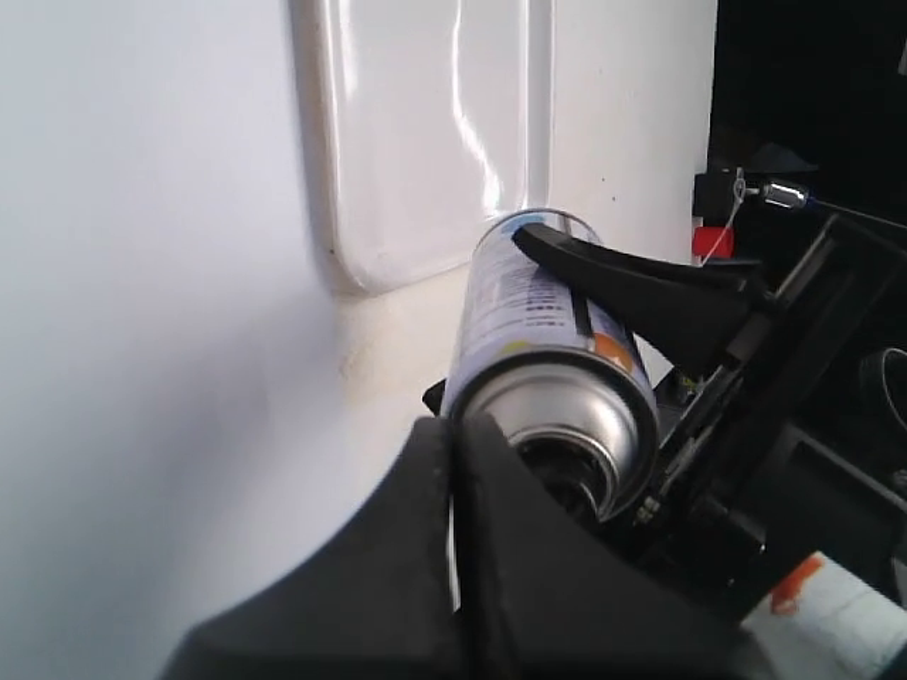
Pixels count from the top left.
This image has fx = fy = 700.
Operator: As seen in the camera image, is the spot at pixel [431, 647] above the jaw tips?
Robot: No
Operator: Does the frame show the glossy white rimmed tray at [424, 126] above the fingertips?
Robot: Yes
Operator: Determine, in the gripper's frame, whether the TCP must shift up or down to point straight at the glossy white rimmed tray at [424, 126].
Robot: Up
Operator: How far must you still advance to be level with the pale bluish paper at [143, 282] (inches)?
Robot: 4.7 inches
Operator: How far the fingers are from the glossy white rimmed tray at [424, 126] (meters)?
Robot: 0.251 meters
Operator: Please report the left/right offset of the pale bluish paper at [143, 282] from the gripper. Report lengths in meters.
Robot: Left 0.103 meters
